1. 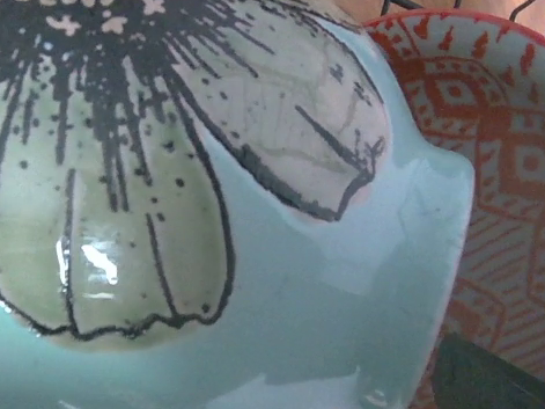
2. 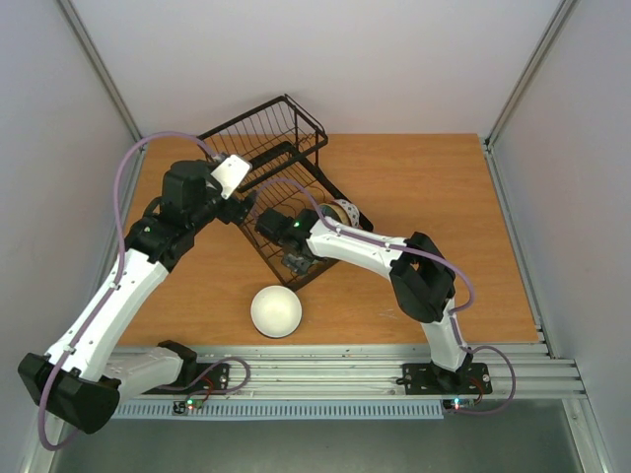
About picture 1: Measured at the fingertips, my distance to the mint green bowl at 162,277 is 0.044m.
